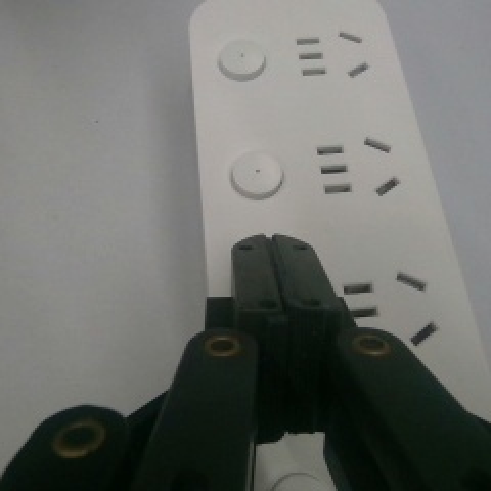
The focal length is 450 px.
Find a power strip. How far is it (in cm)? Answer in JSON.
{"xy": [316, 172], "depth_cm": 12.9}
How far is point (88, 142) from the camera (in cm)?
17.1
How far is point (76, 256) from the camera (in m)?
0.153
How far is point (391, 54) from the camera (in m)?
0.144
